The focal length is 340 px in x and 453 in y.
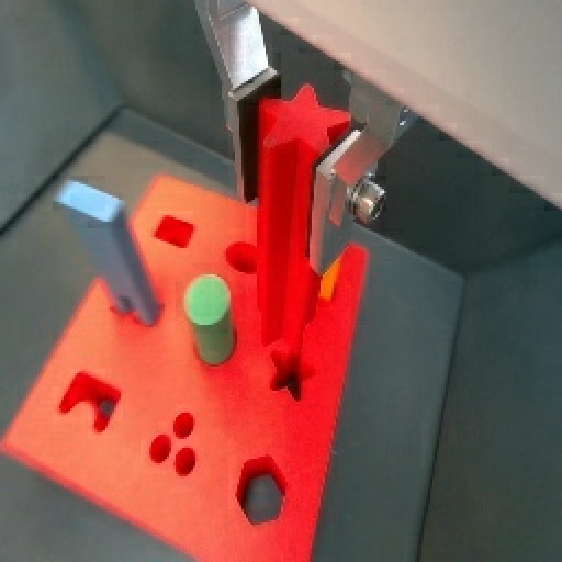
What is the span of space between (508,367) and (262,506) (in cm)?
22.5

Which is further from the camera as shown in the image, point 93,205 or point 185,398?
point 185,398

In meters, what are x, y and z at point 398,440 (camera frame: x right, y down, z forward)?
(0.111, 0.107, 0.306)

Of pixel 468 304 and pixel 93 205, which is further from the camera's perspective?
pixel 468 304

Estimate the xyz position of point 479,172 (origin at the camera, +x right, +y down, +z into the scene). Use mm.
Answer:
(187, -75, 310)

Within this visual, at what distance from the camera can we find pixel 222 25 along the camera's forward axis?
11.9 centimetres

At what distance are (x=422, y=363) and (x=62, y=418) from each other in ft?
1.045

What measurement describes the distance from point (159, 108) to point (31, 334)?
0.877 ft

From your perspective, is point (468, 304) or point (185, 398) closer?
point (185, 398)

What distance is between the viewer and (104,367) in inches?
10.87

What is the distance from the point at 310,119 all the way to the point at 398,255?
11.59 inches

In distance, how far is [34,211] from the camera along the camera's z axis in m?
0.409

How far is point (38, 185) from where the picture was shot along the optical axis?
419 mm

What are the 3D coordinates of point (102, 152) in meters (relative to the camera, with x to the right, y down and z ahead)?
(-0.231, -0.129, 0.456)

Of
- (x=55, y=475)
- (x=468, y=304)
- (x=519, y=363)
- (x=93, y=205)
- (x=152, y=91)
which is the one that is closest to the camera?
(x=93, y=205)

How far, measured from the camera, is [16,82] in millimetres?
414

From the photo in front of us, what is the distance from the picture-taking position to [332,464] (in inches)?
11.68

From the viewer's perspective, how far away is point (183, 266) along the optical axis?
1.051 ft

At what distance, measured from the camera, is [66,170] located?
1.445ft

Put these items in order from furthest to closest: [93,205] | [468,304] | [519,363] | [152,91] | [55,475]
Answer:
1. [152,91]
2. [468,304]
3. [519,363]
4. [55,475]
5. [93,205]

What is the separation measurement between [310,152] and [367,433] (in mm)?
242

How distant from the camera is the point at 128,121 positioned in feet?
1.586

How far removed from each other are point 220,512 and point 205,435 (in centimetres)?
4.2
